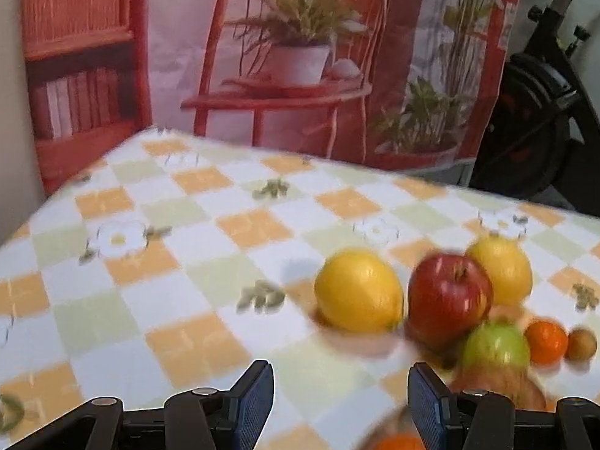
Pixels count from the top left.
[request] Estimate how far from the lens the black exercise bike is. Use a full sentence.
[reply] Measured from the camera, the black exercise bike is 136.2 centimetres away.
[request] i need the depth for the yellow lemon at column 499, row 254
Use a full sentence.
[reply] The camera sees the yellow lemon at column 499, row 254 at a depth of 34.2 centimetres.
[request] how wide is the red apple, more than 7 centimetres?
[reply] No.
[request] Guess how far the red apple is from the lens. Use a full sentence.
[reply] From where the picture was taken, the red apple is about 29.0 centimetres away.
